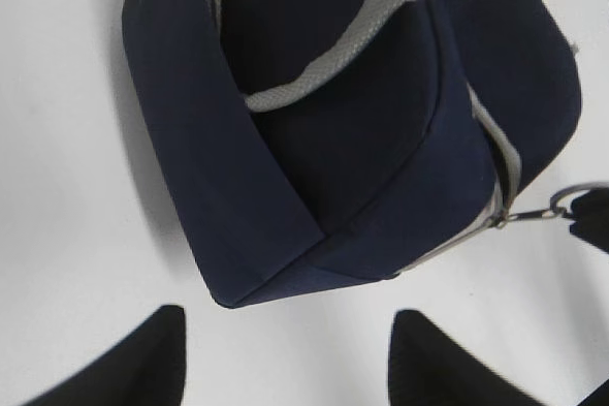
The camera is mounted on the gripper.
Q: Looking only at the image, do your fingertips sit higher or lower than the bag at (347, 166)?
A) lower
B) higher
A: A
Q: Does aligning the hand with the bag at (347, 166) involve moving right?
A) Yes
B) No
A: A
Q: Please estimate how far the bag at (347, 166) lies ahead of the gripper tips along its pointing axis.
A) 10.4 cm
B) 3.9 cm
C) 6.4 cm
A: A
